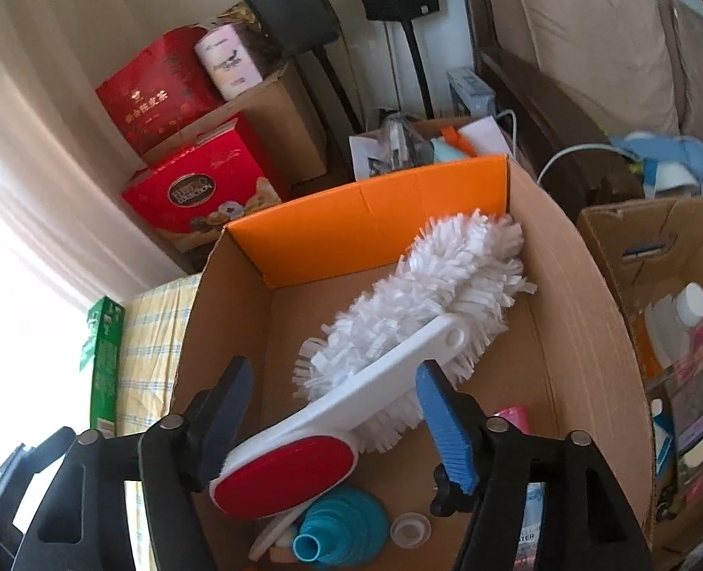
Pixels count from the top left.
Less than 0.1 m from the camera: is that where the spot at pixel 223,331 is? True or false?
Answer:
False.
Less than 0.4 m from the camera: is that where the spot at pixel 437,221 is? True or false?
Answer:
True.
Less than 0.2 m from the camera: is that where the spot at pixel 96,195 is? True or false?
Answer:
False.
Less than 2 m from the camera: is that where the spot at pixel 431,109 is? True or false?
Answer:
True.
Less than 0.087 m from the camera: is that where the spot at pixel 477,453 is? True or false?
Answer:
True.
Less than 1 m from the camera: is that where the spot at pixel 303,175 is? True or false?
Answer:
True.
